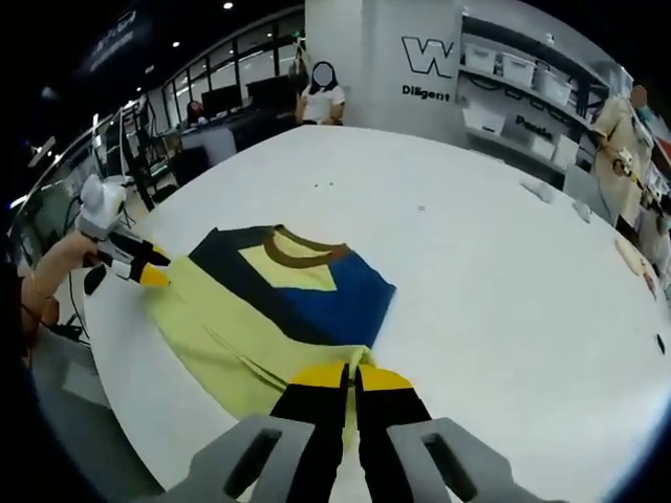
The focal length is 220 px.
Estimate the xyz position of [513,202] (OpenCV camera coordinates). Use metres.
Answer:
(0.428, -0.157, 0.442)

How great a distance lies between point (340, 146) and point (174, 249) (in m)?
0.582

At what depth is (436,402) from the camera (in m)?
0.173

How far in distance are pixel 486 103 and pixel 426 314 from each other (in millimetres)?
2496

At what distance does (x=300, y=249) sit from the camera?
0.316 metres

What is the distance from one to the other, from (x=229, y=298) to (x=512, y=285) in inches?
15.81

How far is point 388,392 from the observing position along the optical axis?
0.078 m

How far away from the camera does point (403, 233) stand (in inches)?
13.61

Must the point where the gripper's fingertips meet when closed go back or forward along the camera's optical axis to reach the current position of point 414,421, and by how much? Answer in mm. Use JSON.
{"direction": "back", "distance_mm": 70}

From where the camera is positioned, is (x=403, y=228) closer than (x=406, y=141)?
Yes

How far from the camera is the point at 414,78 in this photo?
1.652 meters

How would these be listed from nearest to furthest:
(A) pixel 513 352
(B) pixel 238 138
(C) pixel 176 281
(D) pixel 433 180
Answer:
(A) pixel 513 352, (C) pixel 176 281, (D) pixel 433 180, (B) pixel 238 138

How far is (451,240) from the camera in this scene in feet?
1.099

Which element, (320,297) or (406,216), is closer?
(320,297)

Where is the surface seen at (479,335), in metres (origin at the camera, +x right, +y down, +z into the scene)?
(0.156, 0.086, 0.219)

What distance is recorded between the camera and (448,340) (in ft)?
0.722

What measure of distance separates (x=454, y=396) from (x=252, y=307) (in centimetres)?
24.7

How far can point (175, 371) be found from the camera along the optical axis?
18.3 centimetres

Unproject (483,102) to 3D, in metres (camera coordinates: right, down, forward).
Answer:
(1.394, -1.653, 1.496)

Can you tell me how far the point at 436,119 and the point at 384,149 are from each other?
1.897 meters

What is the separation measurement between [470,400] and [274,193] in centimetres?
49.3

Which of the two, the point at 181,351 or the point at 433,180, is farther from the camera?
the point at 433,180

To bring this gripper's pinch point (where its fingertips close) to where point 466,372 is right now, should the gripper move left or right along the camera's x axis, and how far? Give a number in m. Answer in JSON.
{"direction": "right", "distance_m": 0.115}

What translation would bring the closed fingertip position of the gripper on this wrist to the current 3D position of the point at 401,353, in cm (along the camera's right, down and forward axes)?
(4.4, 3.9, 8.6)

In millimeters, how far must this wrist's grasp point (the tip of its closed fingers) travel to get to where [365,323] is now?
106

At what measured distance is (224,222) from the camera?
37.9 centimetres

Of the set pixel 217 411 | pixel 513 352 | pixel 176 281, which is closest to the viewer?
pixel 217 411
